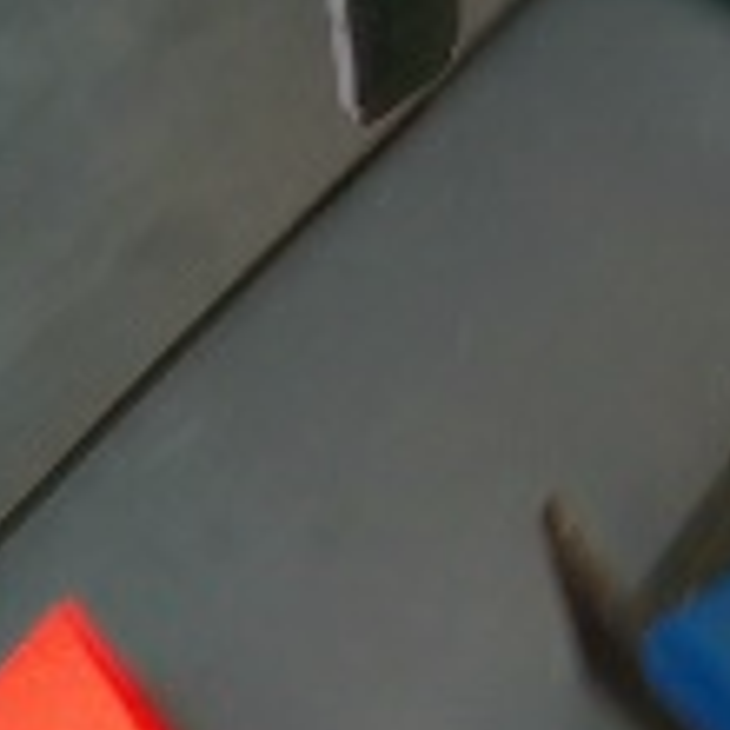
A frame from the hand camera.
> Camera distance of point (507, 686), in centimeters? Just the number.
33.5
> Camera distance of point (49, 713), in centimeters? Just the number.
32.9
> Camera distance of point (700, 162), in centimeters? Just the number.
41.8
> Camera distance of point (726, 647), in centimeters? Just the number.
24.0
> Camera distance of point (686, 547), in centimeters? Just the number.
33.0
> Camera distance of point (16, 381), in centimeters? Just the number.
43.9
